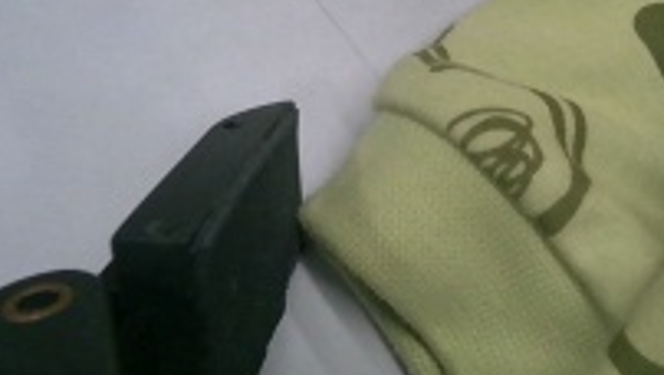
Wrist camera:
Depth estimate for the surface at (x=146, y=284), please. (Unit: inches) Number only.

2.6

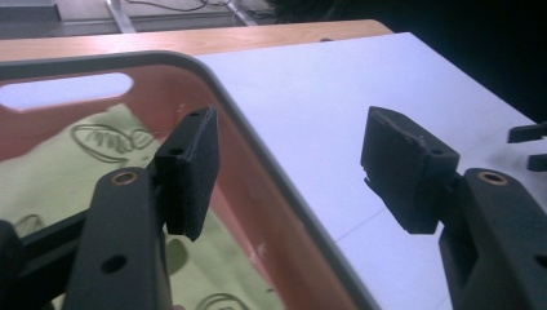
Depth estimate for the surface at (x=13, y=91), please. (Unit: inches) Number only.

10.3

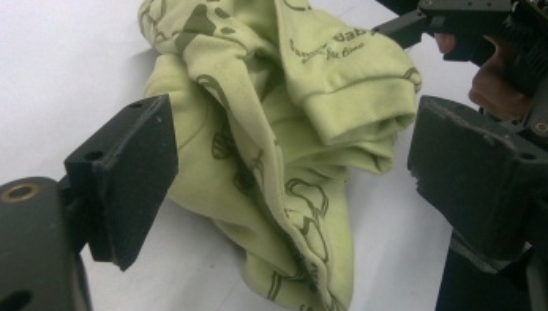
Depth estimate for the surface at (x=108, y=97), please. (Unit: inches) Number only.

8.7

